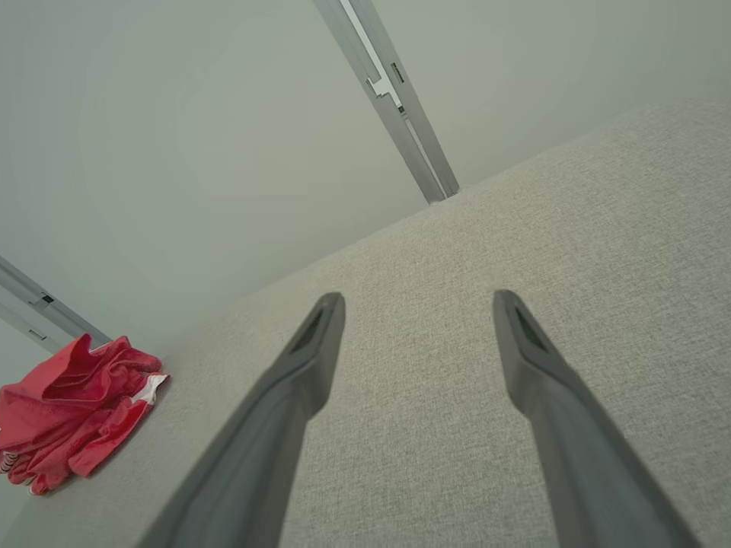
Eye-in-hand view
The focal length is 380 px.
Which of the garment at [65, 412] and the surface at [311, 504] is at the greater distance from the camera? the garment at [65, 412]
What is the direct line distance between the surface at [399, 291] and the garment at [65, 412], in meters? 0.393 m
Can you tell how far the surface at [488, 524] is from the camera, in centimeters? 17.8 cm
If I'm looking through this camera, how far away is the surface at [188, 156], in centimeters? 77.4 cm
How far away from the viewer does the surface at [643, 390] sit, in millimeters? 176 mm
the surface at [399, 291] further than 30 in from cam no
